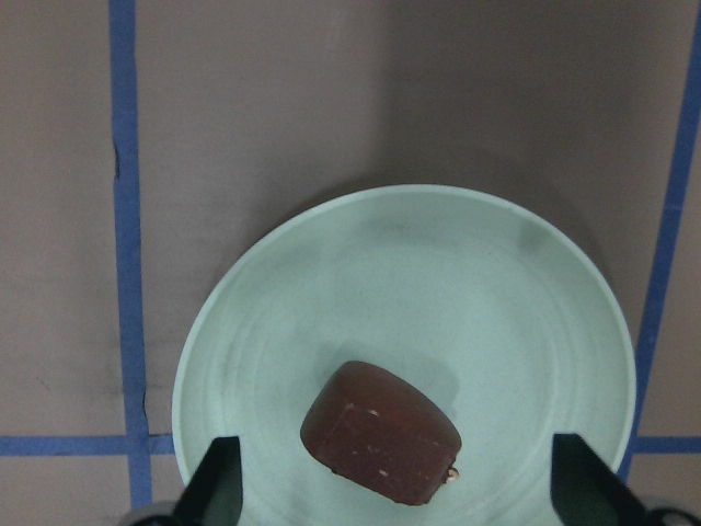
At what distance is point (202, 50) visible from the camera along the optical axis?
20.1cm

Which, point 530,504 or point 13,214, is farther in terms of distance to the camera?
point 530,504

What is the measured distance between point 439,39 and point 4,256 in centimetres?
20.2

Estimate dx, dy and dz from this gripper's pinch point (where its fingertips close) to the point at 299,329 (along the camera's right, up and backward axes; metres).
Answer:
(-0.037, 0.029, -0.065)

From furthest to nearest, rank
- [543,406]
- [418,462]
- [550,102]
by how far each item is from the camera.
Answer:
[543,406]
[550,102]
[418,462]

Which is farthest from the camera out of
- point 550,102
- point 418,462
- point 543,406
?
point 543,406

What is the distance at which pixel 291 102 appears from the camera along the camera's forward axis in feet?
0.68

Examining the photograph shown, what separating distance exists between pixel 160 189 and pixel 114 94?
0.04m

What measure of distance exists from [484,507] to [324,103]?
0.21 meters

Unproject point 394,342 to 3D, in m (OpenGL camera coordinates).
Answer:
(0.018, -0.037, -0.232)

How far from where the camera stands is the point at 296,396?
23.3 centimetres

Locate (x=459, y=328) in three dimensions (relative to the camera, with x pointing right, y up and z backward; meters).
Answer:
(0.048, -0.030, -0.232)

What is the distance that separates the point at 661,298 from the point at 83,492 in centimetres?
29.0

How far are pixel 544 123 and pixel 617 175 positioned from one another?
0.04m

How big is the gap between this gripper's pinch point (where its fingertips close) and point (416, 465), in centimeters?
4.4

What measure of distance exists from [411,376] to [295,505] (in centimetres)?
8.4

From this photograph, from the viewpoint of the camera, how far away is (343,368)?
210mm

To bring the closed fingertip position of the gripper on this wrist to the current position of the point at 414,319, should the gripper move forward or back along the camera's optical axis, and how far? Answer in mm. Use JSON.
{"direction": "forward", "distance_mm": 69}

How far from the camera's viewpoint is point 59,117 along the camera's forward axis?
20.2cm

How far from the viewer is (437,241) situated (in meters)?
0.22

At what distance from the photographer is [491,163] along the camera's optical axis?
22.1cm

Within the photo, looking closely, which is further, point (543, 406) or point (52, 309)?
point (543, 406)

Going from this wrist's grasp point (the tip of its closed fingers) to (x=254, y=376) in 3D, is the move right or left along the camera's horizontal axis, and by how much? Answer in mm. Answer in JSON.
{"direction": "left", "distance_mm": 57}

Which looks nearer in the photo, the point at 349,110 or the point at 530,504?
the point at 349,110

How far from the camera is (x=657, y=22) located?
0.703 ft

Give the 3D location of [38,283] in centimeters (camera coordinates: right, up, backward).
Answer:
(-13.5, -0.9, -21.5)

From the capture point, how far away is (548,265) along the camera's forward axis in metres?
0.22
